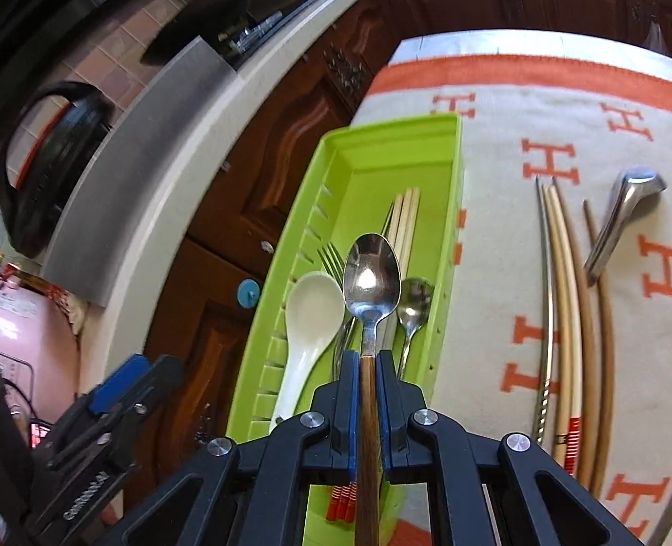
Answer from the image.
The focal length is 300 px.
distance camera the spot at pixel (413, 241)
8.2 inches
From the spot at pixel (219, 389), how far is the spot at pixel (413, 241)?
12.3 inches
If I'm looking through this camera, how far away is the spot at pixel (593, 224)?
5.5 inches
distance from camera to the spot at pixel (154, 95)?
10.3 inches
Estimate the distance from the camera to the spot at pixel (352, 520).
5.7 inches
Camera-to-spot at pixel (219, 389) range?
14.0 inches
